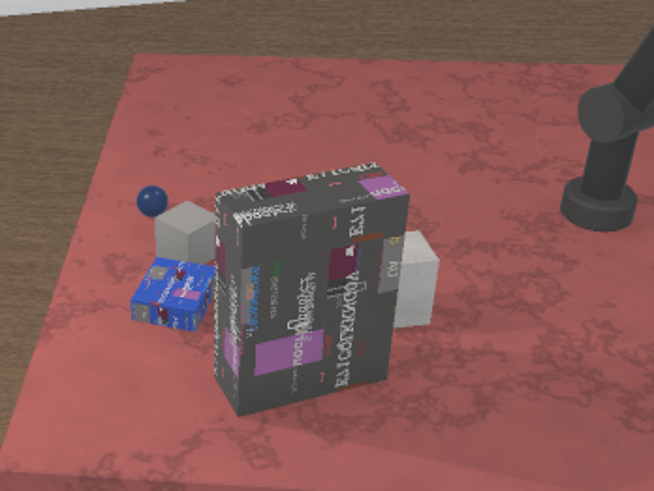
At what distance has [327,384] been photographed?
993mm

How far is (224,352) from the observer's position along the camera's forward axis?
3.156ft

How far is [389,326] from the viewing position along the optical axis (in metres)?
0.989

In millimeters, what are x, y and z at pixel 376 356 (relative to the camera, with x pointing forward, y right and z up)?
(1003, 47, -106)

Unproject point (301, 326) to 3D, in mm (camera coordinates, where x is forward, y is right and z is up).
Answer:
(938, -23, -73)

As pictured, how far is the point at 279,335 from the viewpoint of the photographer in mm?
932

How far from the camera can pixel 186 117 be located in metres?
1.493

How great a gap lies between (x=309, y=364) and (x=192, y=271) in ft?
0.684

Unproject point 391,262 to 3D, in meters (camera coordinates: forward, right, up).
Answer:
(0.947, 0.057, -0.015)

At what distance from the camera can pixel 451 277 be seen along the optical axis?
1.186m

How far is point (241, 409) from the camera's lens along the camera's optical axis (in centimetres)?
95.9

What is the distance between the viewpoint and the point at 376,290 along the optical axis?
0.957 metres

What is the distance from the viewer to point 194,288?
1.084 metres
